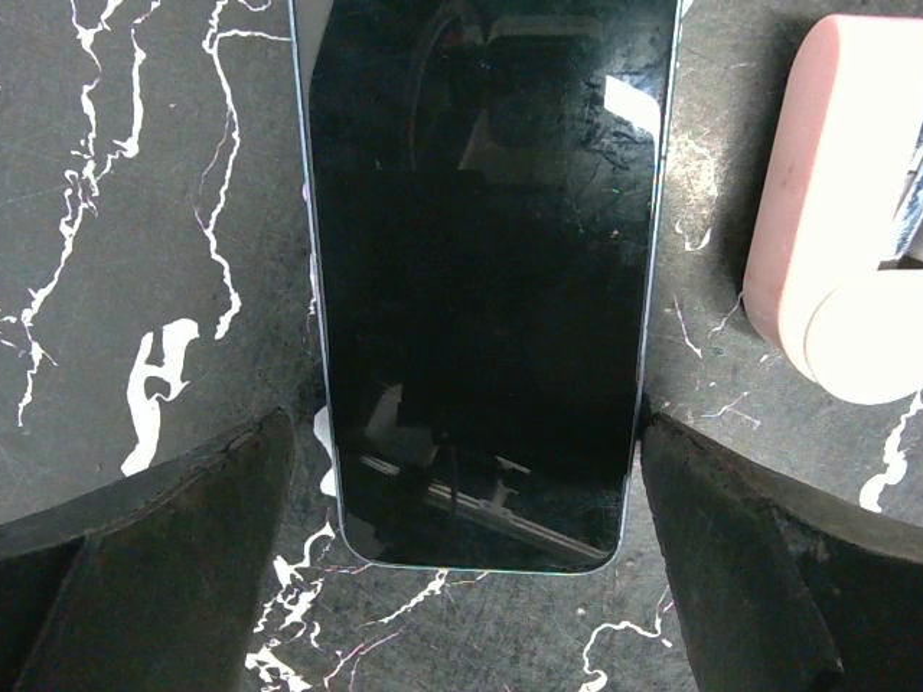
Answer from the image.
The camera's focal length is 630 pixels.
How far away is the phone @ <488, 101> from the hand's fingertips? Reply in plain English.
I'd put it at 0.072 m.
